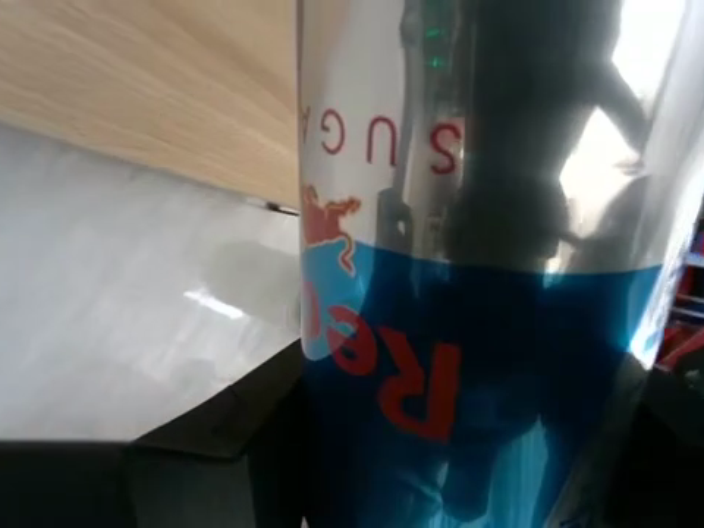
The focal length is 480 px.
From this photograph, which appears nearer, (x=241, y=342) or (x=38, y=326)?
(x=38, y=326)

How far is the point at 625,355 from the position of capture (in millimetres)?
62

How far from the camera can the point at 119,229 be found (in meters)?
0.25

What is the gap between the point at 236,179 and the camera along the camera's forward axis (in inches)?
9.66

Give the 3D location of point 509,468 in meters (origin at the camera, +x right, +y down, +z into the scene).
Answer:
(0.022, 0.028, 0.063)

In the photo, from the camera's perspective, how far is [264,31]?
240 millimetres

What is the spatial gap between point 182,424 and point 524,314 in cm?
4.7

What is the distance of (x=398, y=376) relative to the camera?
0.07m

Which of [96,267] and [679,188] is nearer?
[679,188]

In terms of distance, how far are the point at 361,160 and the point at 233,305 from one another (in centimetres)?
28.2

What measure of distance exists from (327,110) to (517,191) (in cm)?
2.7

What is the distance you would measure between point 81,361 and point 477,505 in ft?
0.79

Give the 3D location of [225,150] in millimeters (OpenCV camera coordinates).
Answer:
(-62, -55, 235)

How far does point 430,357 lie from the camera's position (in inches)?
2.44

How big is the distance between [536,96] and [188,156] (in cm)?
19.4

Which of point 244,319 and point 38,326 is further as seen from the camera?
point 244,319

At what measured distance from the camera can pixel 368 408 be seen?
68 millimetres

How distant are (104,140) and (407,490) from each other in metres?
0.18

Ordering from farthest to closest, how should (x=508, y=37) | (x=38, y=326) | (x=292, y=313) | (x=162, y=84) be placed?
(x=292, y=313) > (x=38, y=326) > (x=162, y=84) > (x=508, y=37)

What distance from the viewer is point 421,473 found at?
66mm

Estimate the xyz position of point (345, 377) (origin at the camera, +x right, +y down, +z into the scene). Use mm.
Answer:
(-1, 17, 69)

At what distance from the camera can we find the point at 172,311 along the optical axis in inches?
11.33

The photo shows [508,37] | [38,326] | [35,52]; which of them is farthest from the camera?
[38,326]
